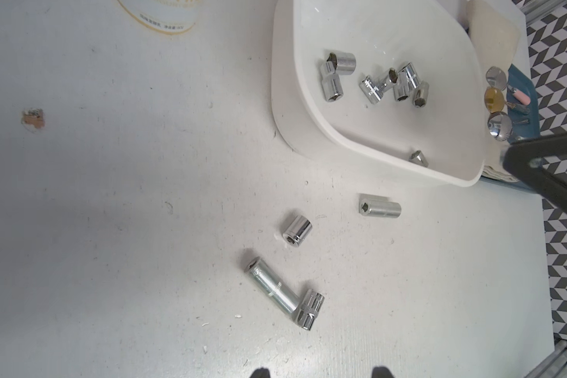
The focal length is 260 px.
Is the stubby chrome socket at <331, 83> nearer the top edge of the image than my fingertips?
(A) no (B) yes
(B) yes
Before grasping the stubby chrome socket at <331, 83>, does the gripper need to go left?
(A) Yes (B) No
(B) No
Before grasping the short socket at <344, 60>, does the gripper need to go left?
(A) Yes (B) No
(B) No
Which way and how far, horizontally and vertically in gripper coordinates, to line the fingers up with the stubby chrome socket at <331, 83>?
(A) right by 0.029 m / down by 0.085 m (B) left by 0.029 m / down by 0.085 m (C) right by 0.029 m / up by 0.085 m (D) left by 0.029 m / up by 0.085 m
(C) right by 0.029 m / up by 0.085 m
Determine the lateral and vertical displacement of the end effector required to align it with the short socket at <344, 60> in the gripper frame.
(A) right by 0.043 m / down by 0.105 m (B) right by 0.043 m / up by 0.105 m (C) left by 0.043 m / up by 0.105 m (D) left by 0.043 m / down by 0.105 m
(B) right by 0.043 m / up by 0.105 m
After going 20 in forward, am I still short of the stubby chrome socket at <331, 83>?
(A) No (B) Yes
(A) No
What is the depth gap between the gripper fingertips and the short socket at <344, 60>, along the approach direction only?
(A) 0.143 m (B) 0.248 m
(B) 0.248 m
